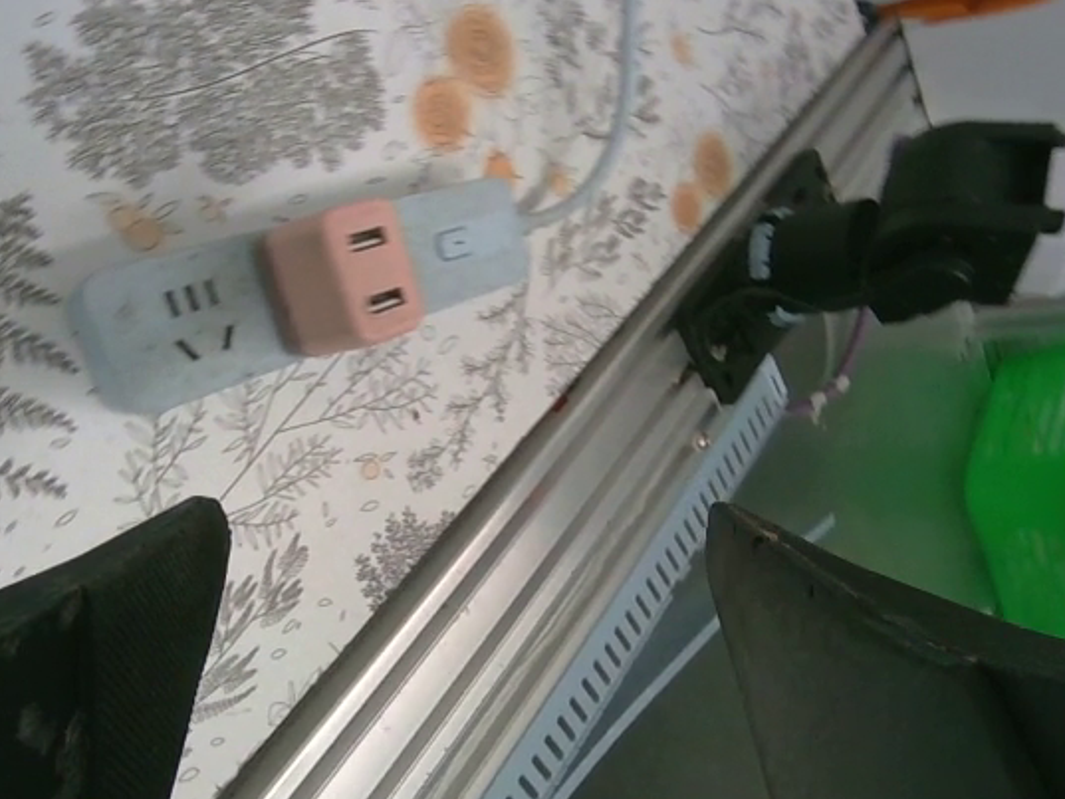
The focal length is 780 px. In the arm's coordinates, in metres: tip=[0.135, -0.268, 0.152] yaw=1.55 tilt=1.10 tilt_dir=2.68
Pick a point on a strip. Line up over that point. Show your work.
Strip: pixel (167, 322)
Where the gripper would land: (193, 496)
Error right in the image ≈ -0.020 m
Error up in the image ≈ 0.053 m
Image right, in the arm's axes = (cos(yaw), sin(yaw)) = (cos(1.55), sin(1.55)) = (0.021, 1.000)
Image up, in the arm's axes = (-sin(yaw), cos(yaw)) = (-1.000, 0.021)
Move = error right × image right + error up × image up = -0.020 × (0.021, 1.000) + 0.053 × (-1.000, 0.021) = (-0.053, -0.019) m
Goal = tip + move = (0.135, -0.268) + (-0.053, -0.019) = (0.082, -0.287) m
Distance to move = √((-0.053)² + (-0.019)²) = 0.056 m
Lined up before the move (within 0.02 m)? 0.056 ≥ 0.02, so no
